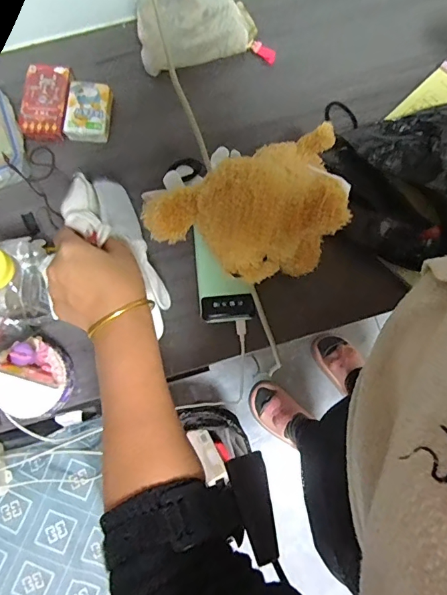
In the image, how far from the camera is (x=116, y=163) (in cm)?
60.7

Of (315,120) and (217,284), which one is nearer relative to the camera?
(217,284)

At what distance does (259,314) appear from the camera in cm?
54.2

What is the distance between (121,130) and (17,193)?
16.7 cm

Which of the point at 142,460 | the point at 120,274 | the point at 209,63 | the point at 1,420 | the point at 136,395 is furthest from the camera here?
the point at 209,63

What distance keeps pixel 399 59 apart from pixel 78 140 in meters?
0.472

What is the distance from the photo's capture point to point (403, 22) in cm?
63.4

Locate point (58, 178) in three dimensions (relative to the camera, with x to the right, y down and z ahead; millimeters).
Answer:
(-226, -163, 600)

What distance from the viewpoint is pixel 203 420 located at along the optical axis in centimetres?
110.9

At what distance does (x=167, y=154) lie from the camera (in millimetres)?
603

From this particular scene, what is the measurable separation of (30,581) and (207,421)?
1.605 ft

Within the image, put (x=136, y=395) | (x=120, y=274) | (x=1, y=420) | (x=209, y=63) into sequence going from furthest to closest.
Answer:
1. (x=209, y=63)
2. (x=1, y=420)
3. (x=120, y=274)
4. (x=136, y=395)

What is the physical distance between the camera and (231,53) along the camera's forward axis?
0.624 m

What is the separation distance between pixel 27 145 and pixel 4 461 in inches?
21.65

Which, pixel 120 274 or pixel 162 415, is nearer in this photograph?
pixel 162 415

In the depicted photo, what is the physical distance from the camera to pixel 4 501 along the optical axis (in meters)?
0.768

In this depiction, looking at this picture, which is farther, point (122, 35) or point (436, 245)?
point (122, 35)

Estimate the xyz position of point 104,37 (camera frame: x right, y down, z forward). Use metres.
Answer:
(-0.177, -0.388, 0.653)

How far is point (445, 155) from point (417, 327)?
1.180ft

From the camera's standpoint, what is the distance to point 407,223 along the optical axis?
1.775 ft

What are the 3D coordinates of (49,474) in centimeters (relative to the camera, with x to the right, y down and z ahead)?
(-31.1, 31.7, 78.1)

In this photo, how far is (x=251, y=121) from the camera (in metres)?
0.629

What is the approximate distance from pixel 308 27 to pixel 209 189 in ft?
1.293
